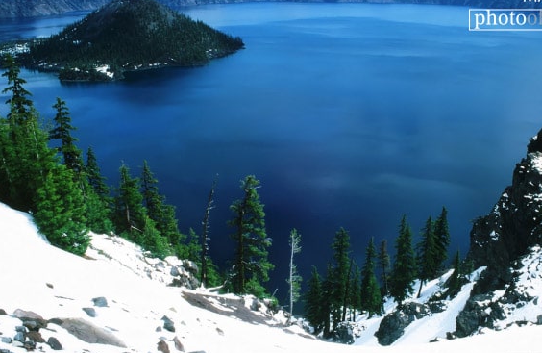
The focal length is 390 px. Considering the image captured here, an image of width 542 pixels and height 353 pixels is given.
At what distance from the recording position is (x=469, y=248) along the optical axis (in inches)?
2346

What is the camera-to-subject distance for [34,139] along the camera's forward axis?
25070 mm

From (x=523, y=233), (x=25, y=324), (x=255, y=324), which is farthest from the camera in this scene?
(x=523, y=233)

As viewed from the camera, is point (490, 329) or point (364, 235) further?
point (364, 235)

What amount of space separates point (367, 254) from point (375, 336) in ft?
36.7

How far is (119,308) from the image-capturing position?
14106 millimetres

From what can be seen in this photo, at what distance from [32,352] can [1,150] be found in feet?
74.0

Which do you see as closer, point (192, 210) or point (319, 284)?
point (319, 284)

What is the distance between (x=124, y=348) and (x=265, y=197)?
6246 centimetres

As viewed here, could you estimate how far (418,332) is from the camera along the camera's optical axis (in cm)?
3536

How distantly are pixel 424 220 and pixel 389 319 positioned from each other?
31249 millimetres

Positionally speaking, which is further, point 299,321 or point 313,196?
point 313,196

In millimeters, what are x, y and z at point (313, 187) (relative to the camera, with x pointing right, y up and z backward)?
(8497, -2089, -76897)

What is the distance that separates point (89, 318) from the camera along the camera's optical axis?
12.3 meters

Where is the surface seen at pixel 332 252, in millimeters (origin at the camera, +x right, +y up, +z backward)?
(9676, -11790, -60679)

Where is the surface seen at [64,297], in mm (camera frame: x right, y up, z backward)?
(-6768, -3981, -13373)

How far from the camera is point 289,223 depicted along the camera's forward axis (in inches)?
2607

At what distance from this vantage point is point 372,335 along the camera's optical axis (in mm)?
41655

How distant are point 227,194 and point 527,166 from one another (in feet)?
158

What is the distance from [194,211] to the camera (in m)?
69.6

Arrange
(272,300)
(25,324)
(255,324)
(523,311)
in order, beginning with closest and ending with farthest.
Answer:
(25,324) → (255,324) → (523,311) → (272,300)

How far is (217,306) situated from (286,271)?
33409 millimetres

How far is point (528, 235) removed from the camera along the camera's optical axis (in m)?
40.8
